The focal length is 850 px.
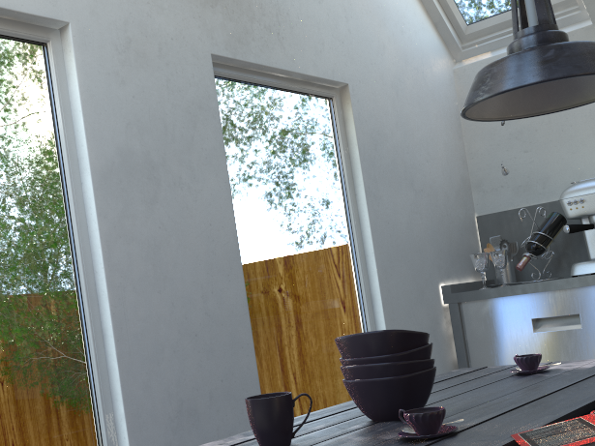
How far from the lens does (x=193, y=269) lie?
3.09 meters

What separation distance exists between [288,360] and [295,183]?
2.64 ft

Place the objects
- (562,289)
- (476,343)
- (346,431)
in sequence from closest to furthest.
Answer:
1. (346,431)
2. (562,289)
3. (476,343)

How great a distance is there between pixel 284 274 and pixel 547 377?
4.82 feet

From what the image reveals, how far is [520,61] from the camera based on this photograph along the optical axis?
6.83 feet

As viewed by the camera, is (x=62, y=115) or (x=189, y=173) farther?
(x=189, y=173)

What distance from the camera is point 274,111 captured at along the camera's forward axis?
12.4 ft

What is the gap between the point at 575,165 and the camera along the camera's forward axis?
4.71 m

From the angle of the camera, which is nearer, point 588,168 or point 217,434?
point 217,434

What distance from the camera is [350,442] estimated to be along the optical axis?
171 centimetres

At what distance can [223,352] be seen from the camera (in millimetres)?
3138

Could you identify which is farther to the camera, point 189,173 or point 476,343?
point 476,343

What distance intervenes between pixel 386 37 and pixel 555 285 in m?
1.55

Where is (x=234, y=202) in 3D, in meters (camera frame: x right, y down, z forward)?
(-0.26, -0.08, 3.46)

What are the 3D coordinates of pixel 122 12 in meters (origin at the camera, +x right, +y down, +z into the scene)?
(-0.62, -0.75, 3.05)

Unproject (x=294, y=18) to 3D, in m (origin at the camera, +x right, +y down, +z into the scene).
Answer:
(-0.01, -0.92, 3.91)

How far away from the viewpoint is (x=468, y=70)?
5085 millimetres

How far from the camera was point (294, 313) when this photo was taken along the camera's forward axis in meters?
3.64

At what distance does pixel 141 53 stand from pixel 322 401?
5.44 ft

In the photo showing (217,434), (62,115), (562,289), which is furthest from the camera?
(562,289)

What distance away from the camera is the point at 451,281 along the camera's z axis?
4.67 m

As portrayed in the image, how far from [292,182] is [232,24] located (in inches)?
28.6

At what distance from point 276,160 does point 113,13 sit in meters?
1.02
